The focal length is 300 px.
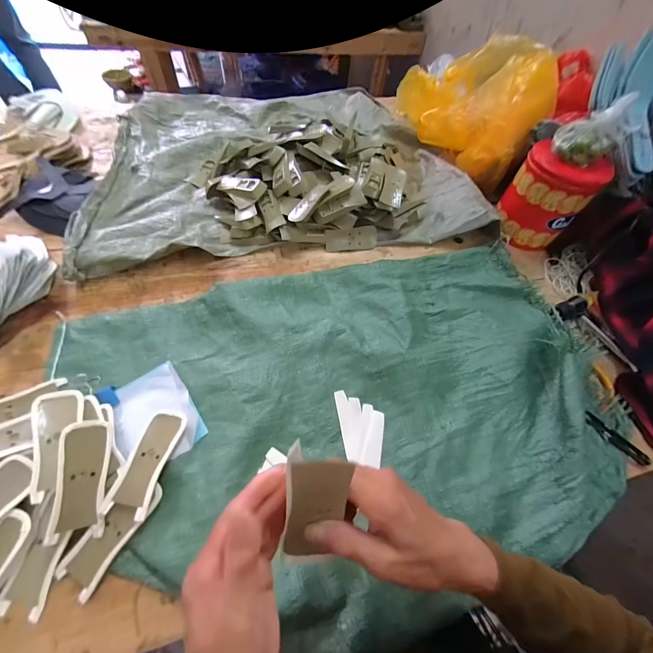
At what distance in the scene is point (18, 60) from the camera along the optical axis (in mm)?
1705

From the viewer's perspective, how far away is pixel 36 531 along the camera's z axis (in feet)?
1.090

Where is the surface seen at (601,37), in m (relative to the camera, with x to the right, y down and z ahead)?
(0.682, -0.718, 0.747)

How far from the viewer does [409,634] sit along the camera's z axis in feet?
1.012

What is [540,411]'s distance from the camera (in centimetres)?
46.4

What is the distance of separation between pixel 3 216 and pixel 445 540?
89.6cm

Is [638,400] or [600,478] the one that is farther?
[638,400]

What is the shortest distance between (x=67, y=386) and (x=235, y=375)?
23.1 cm

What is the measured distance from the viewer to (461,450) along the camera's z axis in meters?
0.424

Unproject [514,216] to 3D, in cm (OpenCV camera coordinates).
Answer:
(42.1, -24.5, 67.3)

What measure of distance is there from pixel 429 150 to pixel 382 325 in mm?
622

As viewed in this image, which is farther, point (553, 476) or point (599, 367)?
point (599, 367)

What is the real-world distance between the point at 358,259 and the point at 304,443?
1.220ft

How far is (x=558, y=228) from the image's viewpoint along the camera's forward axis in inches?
24.71

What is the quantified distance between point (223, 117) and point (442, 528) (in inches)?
42.68

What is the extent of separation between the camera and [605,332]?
54.3 centimetres

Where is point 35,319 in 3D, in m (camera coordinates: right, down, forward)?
(-0.471, -0.012, 0.487)

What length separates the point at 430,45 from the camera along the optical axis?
137.6 cm

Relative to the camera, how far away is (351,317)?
1.758 feet

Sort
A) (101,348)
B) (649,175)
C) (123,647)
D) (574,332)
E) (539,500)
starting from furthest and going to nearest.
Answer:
1. (649,175)
2. (574,332)
3. (101,348)
4. (539,500)
5. (123,647)

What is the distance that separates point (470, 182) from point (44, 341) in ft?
2.831

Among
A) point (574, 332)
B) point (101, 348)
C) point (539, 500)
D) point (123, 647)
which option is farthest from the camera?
point (574, 332)

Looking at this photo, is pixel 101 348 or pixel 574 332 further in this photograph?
pixel 574 332
